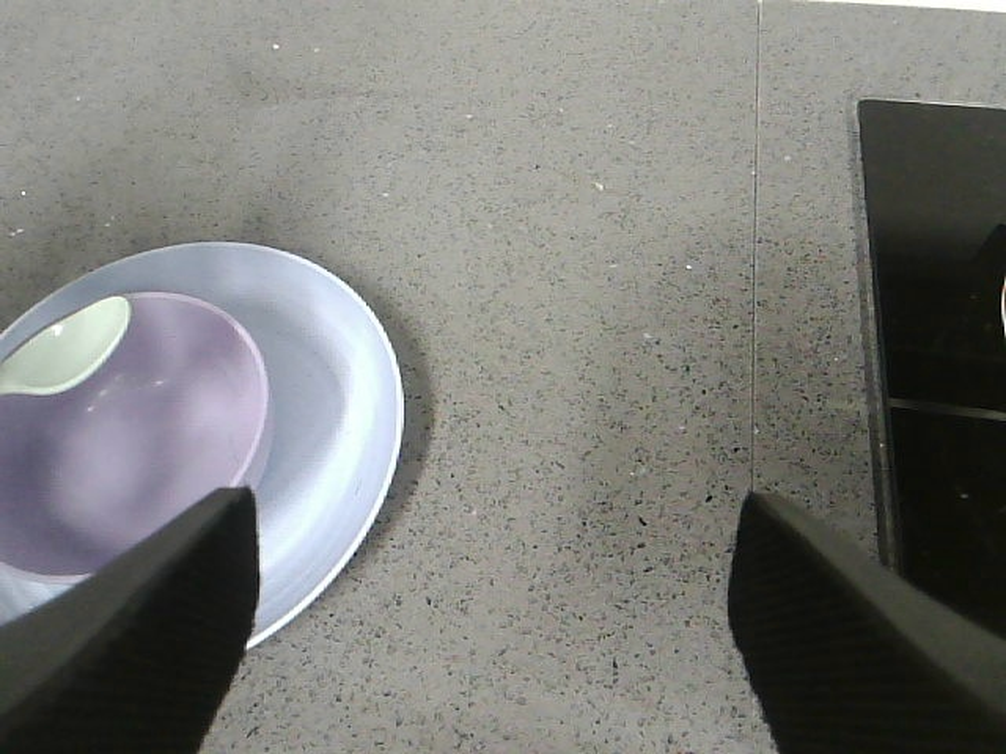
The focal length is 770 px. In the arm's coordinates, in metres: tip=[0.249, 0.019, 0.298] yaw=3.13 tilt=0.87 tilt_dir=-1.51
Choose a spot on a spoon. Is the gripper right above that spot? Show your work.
Spoon: at (68, 352)
Going straight down, the gripper lands at: (536, 691)
Error right in the image ≈ -0.226 m
Error up in the image ≈ 0.148 m
Image right, in the arm's axes = (cos(yaw), sin(yaw)) = (cos(3.13), sin(3.13)) = (-1.000, 0.012)
Image up, in the arm's axes = (-sin(yaw), cos(yaw)) = (-0.012, -1.000)
Move = error right * image right + error up * image up = -0.226 * (-1.000, 0.012) + 0.148 * (-0.012, -1.000) = (0.224, -0.151) m
Goal = tip + move = (0.249, 0.019) + (0.224, -0.151) = (0.473, -0.132) m
Length of the move = sqrt(0.224^2 + (-0.151)^2) = 0.270 m
Lined up (within 0.02 m)? 0.270 >= 0.02, so no
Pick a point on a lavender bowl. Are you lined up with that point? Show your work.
Lavender bowl: at (106, 456)
Going straight down, the gripper lands at: (536, 691)
Error right in the image ≈ -0.208 m
Error up in the image ≈ 0.105 m
Image right, in the arm's axes = (cos(yaw), sin(yaw)) = (cos(3.13), sin(3.13)) = (-1.000, 0.012)
Image up, in the arm's axes = (-sin(yaw), cos(yaw)) = (-0.012, -1.000)
Move = error right * image right + error up * image up = -0.208 * (-1.000, 0.012) + 0.105 * (-0.012, -1.000) = (0.207, -0.107) m
Goal = tip + move = (0.249, 0.019) + (0.207, -0.107) = (0.456, -0.088) m
Length of the move = sqrt(0.207^2 + (-0.107)^2) = 0.233 m
Lined up (within 0.02 m)? 0.233 >= 0.02, so no
